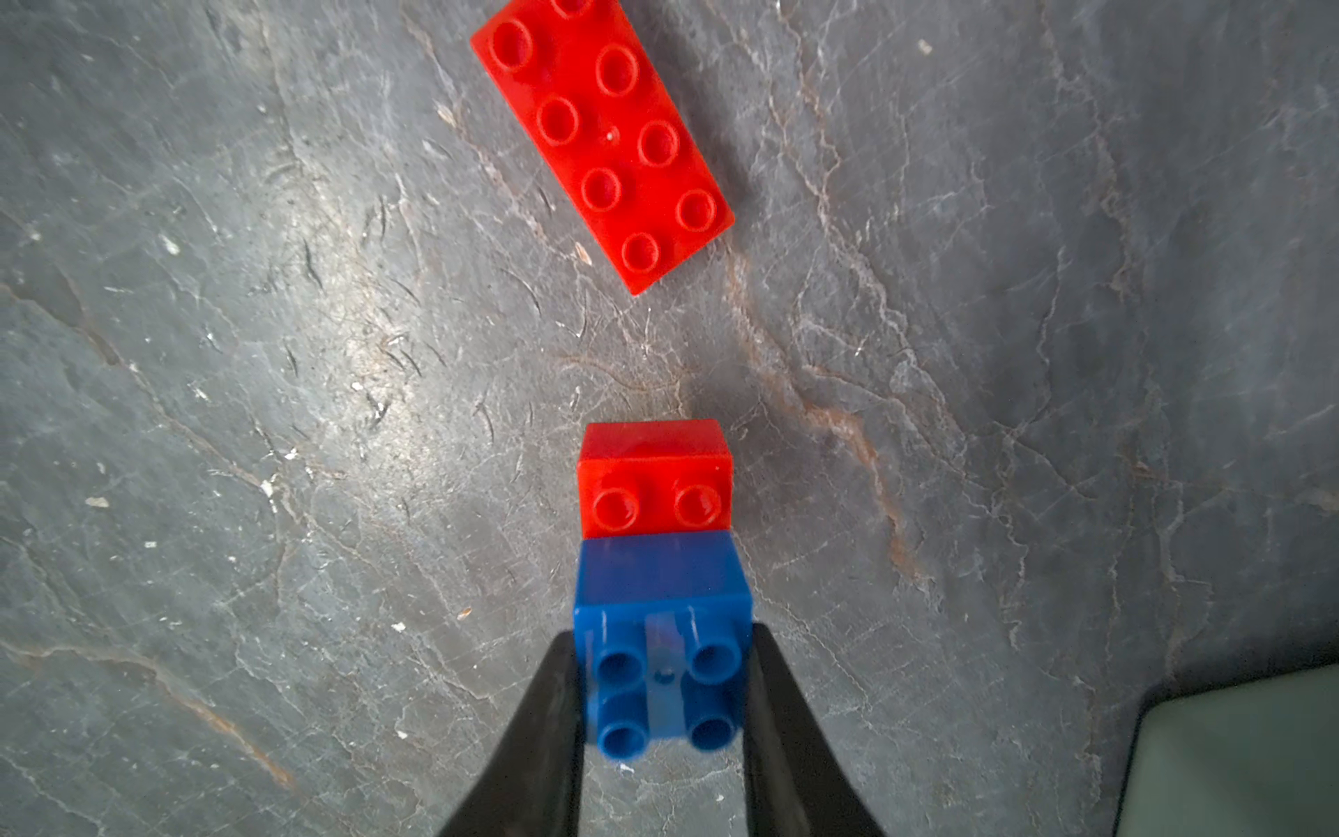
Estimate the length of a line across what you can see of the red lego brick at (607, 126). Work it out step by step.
Real size ≈ 3.1 cm
Edges: (549, 164), (665, 89)
Apparent size = sqrt((665 - 549)^2 + (164 - 89)^2) = 138 px
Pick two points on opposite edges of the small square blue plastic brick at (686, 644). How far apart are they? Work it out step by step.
Real size ≈ 3.1 cm
Edges: (576, 651), (750, 640)
Apparent size = sqrt((750 - 576)^2 + (651 - 640)^2) = 174 px
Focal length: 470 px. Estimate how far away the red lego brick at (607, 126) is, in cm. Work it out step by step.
Depth = focal length * real size / apparent size = 470 * 3.1 / 138 = 10.6 cm
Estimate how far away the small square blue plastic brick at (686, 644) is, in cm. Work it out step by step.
Depth = focal length * real size / apparent size = 470 * 3.1 / 174 = 8.4 cm
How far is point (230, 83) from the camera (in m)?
0.12
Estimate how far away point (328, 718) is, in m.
0.19
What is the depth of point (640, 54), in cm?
10.4
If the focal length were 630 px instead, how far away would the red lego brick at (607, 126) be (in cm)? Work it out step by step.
Depth = focal length * real size / apparent size = 630 * 3.1 / 138 = 14.2 cm
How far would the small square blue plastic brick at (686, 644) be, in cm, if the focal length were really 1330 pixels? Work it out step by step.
Depth = focal length * real size / apparent size = 1330 * 3.1 / 174 = 23.7 cm
